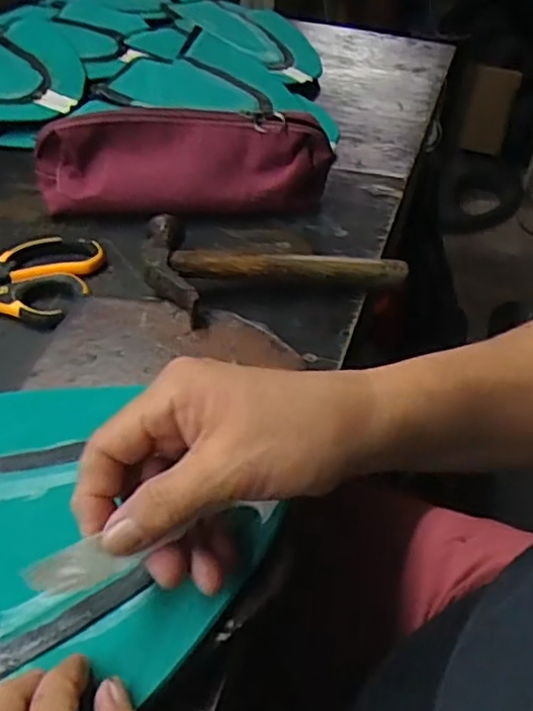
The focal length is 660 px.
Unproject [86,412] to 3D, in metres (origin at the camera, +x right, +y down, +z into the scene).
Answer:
(-0.100, 0.032, 0.374)

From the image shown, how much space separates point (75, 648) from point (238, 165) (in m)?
0.36

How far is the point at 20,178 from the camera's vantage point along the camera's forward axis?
0.58 metres

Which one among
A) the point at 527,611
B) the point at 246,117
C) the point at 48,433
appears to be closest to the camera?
the point at 527,611

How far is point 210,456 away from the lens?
0.26 meters

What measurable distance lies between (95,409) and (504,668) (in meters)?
0.24

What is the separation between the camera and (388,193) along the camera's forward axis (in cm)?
56.2

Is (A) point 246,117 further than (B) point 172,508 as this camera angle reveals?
Yes

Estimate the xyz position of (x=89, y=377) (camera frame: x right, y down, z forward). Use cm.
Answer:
(-10.6, 1.3, 40.2)

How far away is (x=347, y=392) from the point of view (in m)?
0.27

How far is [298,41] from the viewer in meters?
0.76

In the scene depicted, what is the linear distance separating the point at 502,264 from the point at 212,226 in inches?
51.98

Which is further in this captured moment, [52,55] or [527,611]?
[52,55]

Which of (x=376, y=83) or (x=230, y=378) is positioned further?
(x=376, y=83)

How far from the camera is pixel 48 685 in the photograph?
0.25 m

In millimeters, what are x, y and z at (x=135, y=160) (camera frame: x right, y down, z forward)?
(-102, -152, 516)

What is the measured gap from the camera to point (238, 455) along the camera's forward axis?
25.4 centimetres

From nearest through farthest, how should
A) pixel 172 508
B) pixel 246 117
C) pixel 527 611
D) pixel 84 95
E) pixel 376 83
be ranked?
pixel 527 611 → pixel 172 508 → pixel 246 117 → pixel 84 95 → pixel 376 83

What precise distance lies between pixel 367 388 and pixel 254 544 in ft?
0.31

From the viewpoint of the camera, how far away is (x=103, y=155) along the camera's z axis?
0.52 metres

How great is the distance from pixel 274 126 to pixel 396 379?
30.2 cm

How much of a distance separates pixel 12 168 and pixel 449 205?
137.6 cm

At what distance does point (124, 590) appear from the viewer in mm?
302
